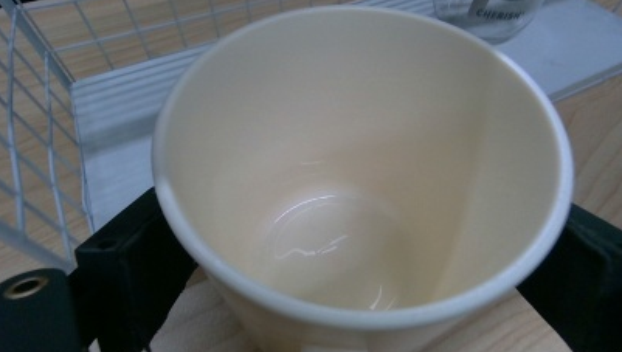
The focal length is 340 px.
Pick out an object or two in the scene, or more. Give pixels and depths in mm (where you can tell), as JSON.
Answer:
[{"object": "cup", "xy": [360, 165], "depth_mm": 136}, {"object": "clear glass", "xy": [494, 8]}]

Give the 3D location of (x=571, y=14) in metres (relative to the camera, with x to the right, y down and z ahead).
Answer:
(0.208, -0.129, 0.267)

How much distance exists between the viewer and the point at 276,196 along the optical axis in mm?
135

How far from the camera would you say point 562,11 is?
0.883 ft

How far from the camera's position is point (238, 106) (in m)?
0.094

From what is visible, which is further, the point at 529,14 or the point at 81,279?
the point at 529,14

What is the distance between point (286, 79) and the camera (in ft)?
0.325

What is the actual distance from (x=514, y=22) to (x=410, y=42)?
181 millimetres

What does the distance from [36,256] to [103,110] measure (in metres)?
0.121

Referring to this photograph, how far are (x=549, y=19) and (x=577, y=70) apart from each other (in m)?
0.063

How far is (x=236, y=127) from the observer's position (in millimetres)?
96

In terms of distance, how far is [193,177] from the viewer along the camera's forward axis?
7.8 centimetres

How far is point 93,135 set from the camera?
193 millimetres

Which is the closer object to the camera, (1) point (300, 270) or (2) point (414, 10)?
(1) point (300, 270)

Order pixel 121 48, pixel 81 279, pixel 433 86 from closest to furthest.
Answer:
1. pixel 81 279
2. pixel 433 86
3. pixel 121 48

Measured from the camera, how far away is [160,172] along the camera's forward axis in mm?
62

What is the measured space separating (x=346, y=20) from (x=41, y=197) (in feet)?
0.638

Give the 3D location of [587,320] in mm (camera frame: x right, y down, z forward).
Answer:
(54, 28, 65)
